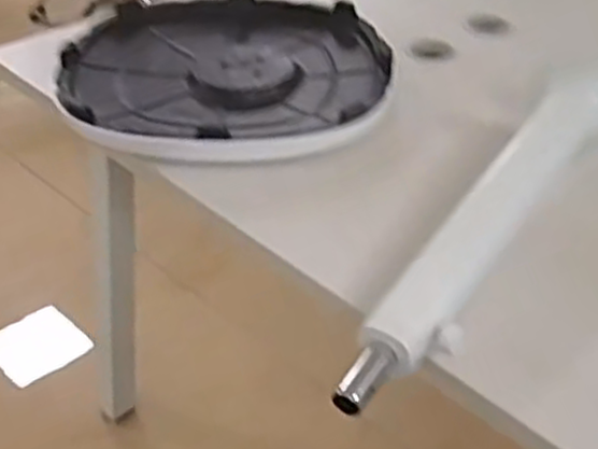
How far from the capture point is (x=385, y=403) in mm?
1516

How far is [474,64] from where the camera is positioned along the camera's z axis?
110.8cm

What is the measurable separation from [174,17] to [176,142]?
36.4 cm

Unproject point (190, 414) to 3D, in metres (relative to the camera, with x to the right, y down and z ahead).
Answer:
(-0.203, 0.356, 1.559)

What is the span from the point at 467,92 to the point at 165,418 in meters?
0.887

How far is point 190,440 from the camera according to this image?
5.082 feet

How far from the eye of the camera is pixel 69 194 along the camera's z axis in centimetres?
231.2

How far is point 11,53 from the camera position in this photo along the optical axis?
1.686 m

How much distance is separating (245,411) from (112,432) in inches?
10.96

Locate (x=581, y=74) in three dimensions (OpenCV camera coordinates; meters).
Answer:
(0.293, -0.155, 0.851)

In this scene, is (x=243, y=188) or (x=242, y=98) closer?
(x=243, y=188)

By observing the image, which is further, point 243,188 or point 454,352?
point 243,188

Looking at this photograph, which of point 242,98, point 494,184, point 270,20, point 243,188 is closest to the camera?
point 494,184

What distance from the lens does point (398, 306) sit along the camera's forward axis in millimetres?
637

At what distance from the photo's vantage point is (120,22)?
3.690 ft

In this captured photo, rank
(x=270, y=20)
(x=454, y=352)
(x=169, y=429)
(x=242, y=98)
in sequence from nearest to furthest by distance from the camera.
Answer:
(x=454, y=352), (x=242, y=98), (x=270, y=20), (x=169, y=429)

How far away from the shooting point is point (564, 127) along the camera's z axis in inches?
31.14

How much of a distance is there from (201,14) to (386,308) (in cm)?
66.2

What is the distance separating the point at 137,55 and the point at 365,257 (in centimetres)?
46.3

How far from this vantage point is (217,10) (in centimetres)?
116.5

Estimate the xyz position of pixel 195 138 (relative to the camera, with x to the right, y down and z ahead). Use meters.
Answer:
(-0.108, -0.089, 0.855)

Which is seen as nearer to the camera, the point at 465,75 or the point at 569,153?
the point at 569,153

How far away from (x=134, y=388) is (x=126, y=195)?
0.409 meters
